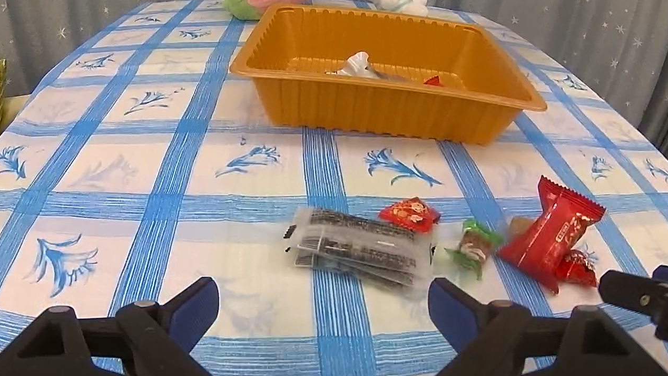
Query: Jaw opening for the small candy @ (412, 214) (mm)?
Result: Close to 30 mm.
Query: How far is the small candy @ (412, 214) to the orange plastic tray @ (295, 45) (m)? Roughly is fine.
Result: approx 0.31 m
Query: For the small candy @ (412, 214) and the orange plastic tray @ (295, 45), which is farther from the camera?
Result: The orange plastic tray sits farther back.
